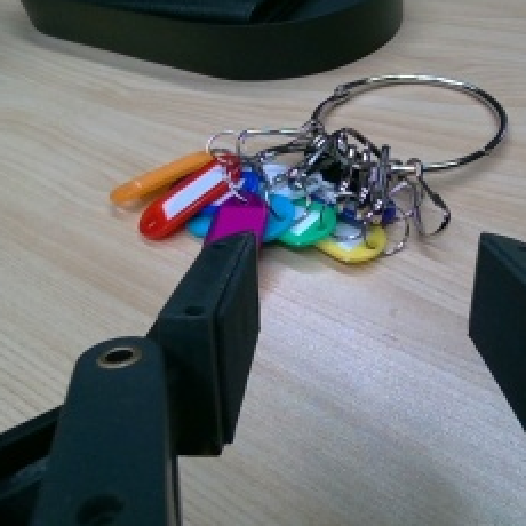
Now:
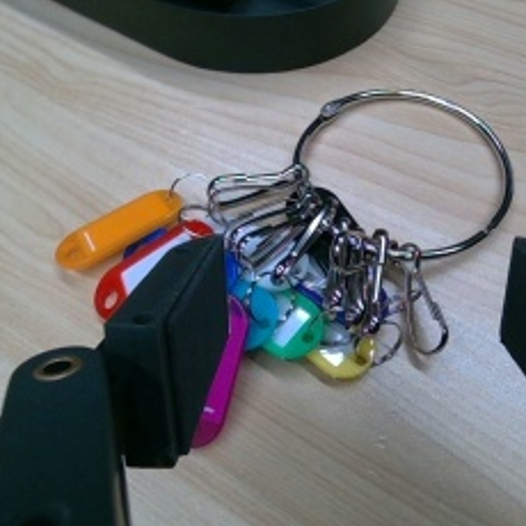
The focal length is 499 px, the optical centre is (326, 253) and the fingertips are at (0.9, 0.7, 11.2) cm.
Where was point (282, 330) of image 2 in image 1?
[298, 226]
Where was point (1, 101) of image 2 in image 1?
[78, 114]
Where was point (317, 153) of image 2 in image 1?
[332, 121]
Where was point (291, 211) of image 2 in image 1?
[307, 147]
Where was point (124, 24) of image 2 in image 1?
[177, 56]
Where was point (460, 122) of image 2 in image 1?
[459, 93]
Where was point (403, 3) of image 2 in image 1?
[405, 28]
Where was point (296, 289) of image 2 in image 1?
[311, 197]
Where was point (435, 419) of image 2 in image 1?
[445, 292]
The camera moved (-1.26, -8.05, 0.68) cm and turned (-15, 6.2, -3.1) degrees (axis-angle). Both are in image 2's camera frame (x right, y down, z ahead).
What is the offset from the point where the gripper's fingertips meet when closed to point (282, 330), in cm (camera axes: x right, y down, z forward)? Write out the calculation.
In image 1: (298, 226)
Lens distortion: small
With the camera's turn undone = (298, 226) rotated by (15, -6.2, 3.1) degrees = (245, 86)
Disparity in y = 86 − 330 = -244 px
Pixels from centre = 86 − 253 = -167 px
Depth = (focal length × move down − pixels from centre × move ahead) ÷ disparity = (499 × (-8.05) − (-167) × 0.68) ÷ (-244) = (-4016.95 − (-113.56)) ÷ (-244) = -3903.39 ÷ (-244) = 16.0 cm
Right of the camera = (x − centre x) × depth ÷ focal length = (282 − 326) × 16.0 ÷ 499 = -1.4 cm
Down from the camera = (y − centre y) × depth ÷ focal length = (330 − 253) × 16.0 ÷ 499 = 2.5 cm
From the fingertips = (right, down, depth) − fingertips = (-1.4, 2.5, 16.0) − (0.9, 0.7, 11.2) = (-2.3, 1.8, 4.8) cm
Would closing now pinch that exact spot? no
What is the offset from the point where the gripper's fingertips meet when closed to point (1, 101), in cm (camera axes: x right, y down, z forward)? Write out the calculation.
In image 1: (78, 114)
Lens distortion: small
With the camera's turn undone = (78, 114) rotated by (15, -6.2, 3.1) degrees = (-18, -76)
Disparity in y = -76 − 101 = -177 px
Pixels from centre = -76 − 253 = -329 px
Depth = (focal length × move down − pixels from centre × move ahead) ÷ disparity = (499 × (-8.05) − (-329) × 0.68) ÷ (-177) = (-4016.95 − (-223.72)) ÷ (-177) = -3793.23 ÷ (-177) = 21.4 cm
Right of the camera ≈ -14.1 cm
Down from the camera ≈ -6.6 cm
From the fingertips = (right, down, depth) − fingertips = (-14.1, -6.6, 21.4) − (0.9, 0.7, 11.2) = (-15.0, -7.3, 10.2) cm
Would closing now pinch that exact spot? no
